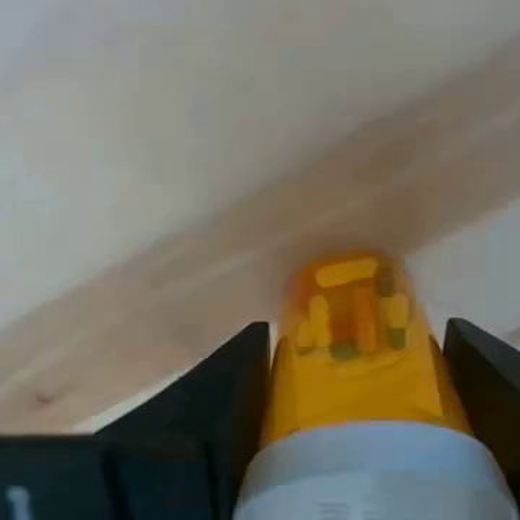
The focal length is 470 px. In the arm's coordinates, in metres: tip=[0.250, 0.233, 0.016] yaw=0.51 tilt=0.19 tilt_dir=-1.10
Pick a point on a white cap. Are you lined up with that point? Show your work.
White cap: pixel (376, 474)
Spot straight below the gripper: (343, 275)
Gap right in the image ≈ -0.001 m
Gap up in the image ≈ 0.017 m, after correcting for the viewing angle (in raw pixels, the point is below the landing spot)
Image right, in the arm's axes = (cos(yaw), sin(yaw)) = (cos(0.51), sin(0.51)) = (0.873, 0.488)
Image up, in the arm's axes = (-sin(yaw), cos(yaw)) = (-0.488, 0.873)
Move = gap right · image right + gap up · image up = -0.001 · (0.873, 0.488) + 0.017 · (-0.488, 0.873) = (-0.009, 0.014) m
New position = tip + move = (0.250, 0.233) + (-0.009, 0.014) = (0.241, 0.247) m
Distance to move = √((-0.009)² + 0.014²) = 0.017 m
Lined up (within 0.02 m)? 0.017 < 0.02, so yes
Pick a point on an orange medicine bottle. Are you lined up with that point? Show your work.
Orange medicine bottle: pixel (347, 325)
Spot straight below the gripper: (343, 275)
Gap right in the image ≈ -0.002 m
Gap up in the image ≈ 0.014 m, after correcting for the viewing angle (in raw pixels, the point is below the landing spot)
Image right, in the arm's axes = (cos(yaw), sin(yaw)) = (cos(0.51), sin(0.51)) = (0.873, 0.488)
Image up, in the arm's axes = (-sin(yaw), cos(yaw)) = (-0.488, 0.873)
Move = gap right · image right + gap up · image up = -0.002 · (0.873, 0.488) + 0.014 · (-0.488, 0.873) = (-0.009, 0.011) m
New position = tip + move = (0.250, 0.233) + (-0.009, 0.011) = (0.241, 0.244) m
Distance to move = √((-0.009)² + 0.011²) = 0.014 m
Lined up (within 0.02 m)? 0.014 < 0.02, so yes
